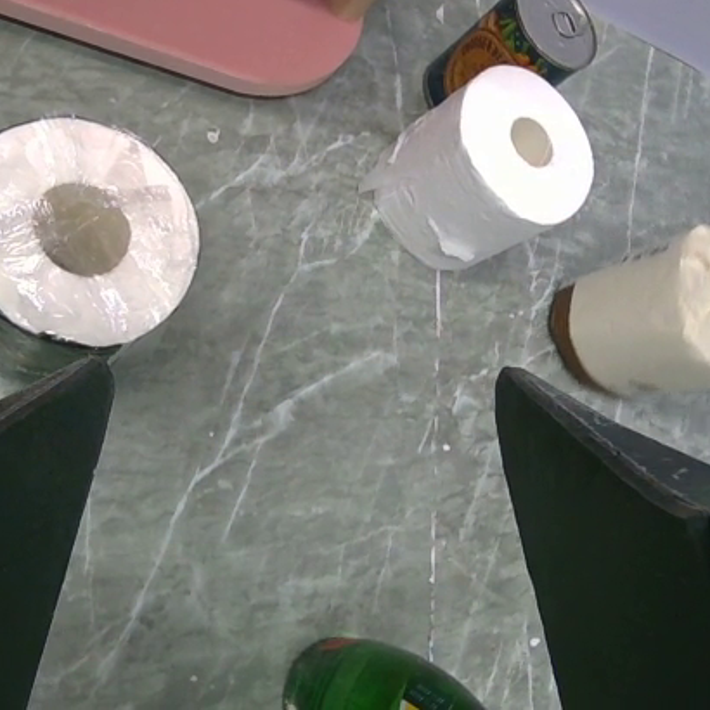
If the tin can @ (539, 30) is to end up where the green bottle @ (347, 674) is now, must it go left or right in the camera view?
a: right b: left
b

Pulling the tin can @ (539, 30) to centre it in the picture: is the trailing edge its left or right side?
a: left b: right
b

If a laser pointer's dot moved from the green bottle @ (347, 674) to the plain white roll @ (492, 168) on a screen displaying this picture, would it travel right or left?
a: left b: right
b

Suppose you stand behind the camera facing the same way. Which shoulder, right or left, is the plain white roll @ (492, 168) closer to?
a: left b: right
b

